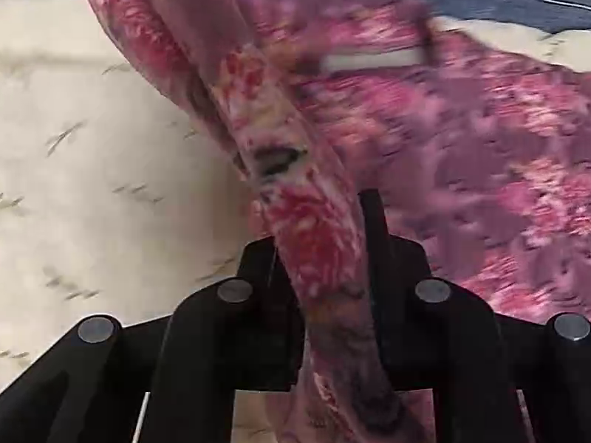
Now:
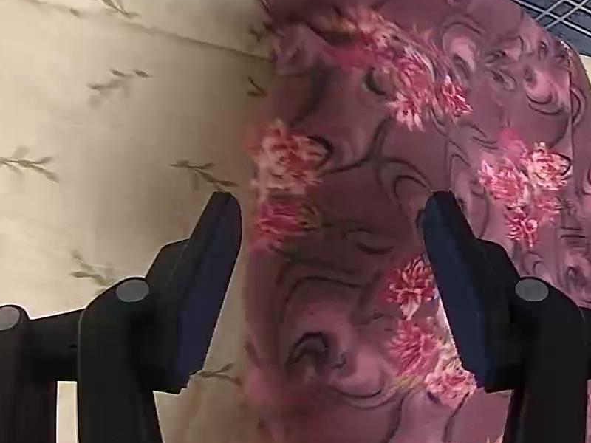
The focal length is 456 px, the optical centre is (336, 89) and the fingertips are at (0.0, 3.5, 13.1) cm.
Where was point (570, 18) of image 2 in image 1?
[584, 2]
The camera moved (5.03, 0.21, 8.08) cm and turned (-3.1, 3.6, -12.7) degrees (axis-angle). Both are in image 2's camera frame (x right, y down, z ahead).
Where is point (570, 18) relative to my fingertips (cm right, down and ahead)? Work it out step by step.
Match in image 1: (584, 2)
Lens distortion: too large to triangulate
Estimated depth ~ 24.2 cm
Right of the camera ~ 13.8 cm
Down from the camera ~ -4.2 cm
Offset = (right, down, depth) - fingertips = (13.8, -4.2, 24.2) - (0.0, 3.5, 13.1) = (13.8, -7.7, 11.1) cm
Between the fingers? no
